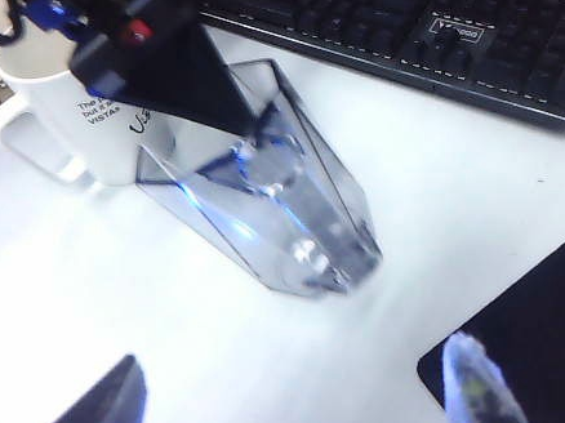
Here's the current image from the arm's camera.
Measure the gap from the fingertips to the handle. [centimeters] ~35.4 cm
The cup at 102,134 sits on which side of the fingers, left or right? Left
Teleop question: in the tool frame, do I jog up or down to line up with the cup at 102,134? Down
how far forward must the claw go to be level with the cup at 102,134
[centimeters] ~27.9 cm
